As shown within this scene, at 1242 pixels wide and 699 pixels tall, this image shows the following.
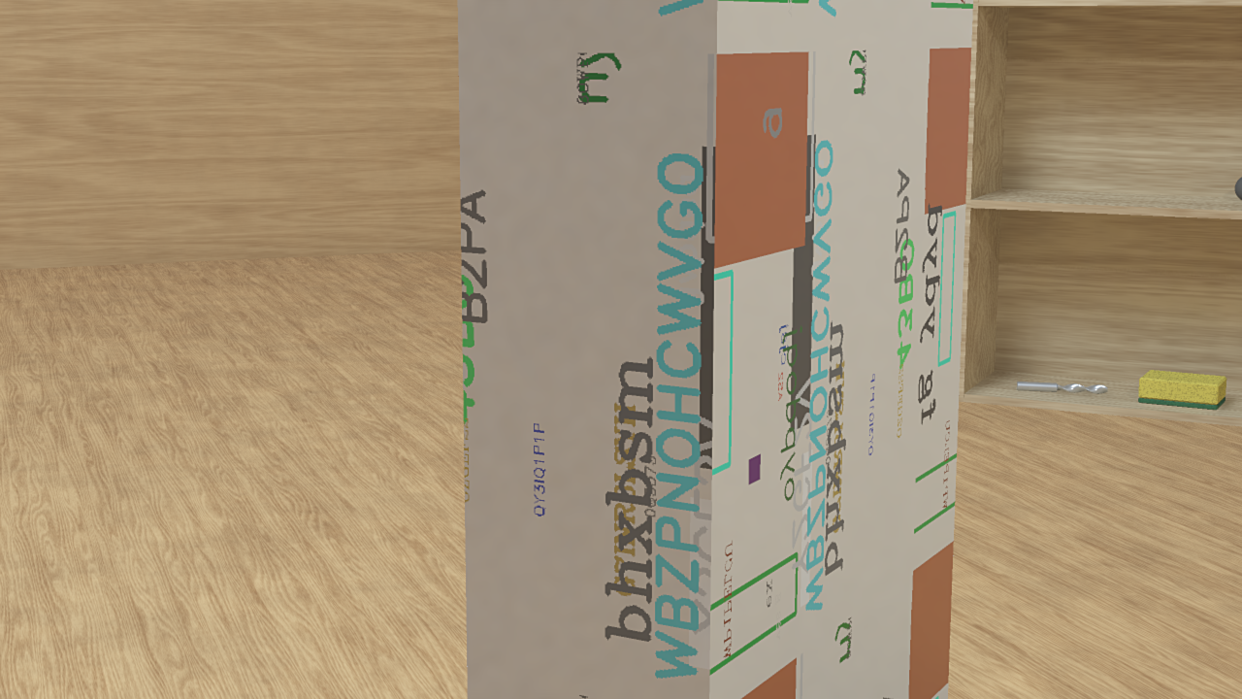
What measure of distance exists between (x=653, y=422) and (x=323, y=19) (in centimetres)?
339.9

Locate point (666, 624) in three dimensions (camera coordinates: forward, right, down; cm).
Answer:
(23.9, 0.6, 3.7)

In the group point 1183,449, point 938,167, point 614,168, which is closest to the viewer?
point 614,168

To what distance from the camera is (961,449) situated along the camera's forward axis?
1955mm

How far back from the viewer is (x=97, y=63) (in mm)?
3382

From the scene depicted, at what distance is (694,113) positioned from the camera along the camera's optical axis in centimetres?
22.5

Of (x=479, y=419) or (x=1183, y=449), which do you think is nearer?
(x=479, y=419)

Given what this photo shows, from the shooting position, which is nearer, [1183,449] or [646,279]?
[646,279]

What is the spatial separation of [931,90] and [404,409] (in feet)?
6.206

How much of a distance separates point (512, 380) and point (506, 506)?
1.8 centimetres

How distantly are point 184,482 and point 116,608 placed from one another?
397mm

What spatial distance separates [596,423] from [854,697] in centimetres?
7.6

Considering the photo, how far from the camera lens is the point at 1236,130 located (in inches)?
85.69

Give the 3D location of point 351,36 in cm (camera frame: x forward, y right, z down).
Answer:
(354.2, -53.5, -62.2)

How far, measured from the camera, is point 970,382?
222.9cm

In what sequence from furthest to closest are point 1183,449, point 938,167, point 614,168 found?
point 1183,449
point 938,167
point 614,168

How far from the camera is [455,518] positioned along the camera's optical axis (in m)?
1.673

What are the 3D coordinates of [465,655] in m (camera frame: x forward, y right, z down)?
(1.308, -0.114, 0.225)

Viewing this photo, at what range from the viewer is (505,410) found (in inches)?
9.69

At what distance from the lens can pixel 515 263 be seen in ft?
0.793

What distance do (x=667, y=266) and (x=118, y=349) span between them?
7.981ft

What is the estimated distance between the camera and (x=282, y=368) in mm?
2409
